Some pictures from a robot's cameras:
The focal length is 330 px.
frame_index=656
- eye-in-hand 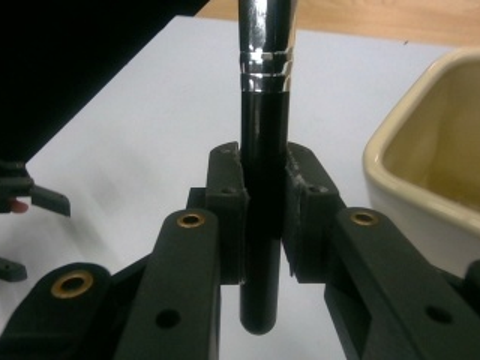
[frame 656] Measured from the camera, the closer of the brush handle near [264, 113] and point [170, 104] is the brush handle near [264, 113].
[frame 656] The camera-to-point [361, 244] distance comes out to 6.7cm.
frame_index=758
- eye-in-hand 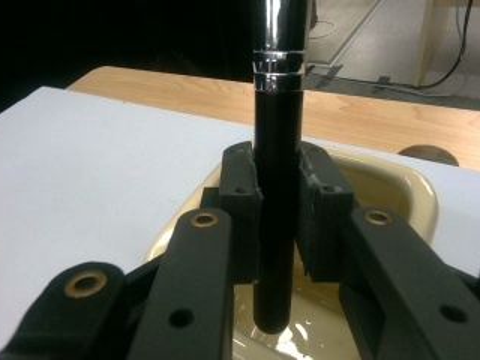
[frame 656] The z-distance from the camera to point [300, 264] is 8.5cm.
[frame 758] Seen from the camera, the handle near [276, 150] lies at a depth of 9.3cm.
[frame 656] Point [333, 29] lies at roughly 39.6cm from the camera.
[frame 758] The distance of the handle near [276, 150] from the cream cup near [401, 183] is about 5.0cm.
